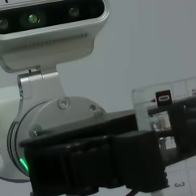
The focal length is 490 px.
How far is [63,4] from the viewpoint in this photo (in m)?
0.35

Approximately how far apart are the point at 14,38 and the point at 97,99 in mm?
480

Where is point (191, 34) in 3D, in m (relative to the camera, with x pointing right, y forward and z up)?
(0.159, 0.839, 0.109)

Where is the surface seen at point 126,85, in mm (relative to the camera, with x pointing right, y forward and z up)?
(47, 826, 21)

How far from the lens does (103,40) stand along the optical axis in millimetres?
814

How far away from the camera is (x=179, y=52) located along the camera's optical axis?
2.748 ft

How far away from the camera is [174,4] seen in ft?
2.73

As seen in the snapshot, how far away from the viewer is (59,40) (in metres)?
0.37

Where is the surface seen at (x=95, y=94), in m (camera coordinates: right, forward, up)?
(-0.005, 0.818, 0.006)

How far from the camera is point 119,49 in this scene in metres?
0.82

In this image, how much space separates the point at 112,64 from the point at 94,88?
0.166ft

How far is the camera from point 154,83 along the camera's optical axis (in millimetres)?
834

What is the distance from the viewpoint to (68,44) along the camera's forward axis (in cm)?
37.5

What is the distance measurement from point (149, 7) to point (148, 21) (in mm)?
24

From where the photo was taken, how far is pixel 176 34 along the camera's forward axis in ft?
2.74
